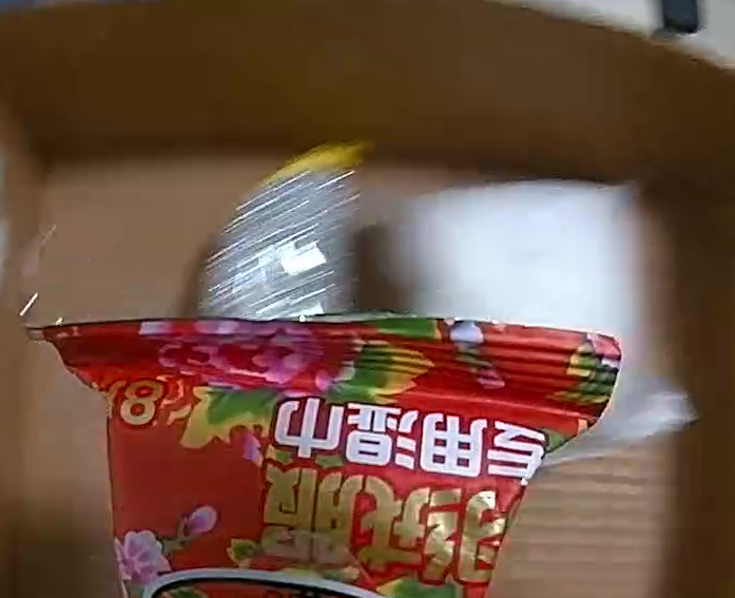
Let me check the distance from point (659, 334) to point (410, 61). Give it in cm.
approx. 16.8 centimeters
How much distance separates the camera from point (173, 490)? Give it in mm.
approx. 75 millimeters
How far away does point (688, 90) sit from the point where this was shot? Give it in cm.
approx. 21.1 centimeters
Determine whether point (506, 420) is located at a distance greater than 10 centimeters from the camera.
no
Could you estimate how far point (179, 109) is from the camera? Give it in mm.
approx. 237 millimeters
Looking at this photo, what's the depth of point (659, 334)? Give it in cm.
approx. 28.2 centimeters
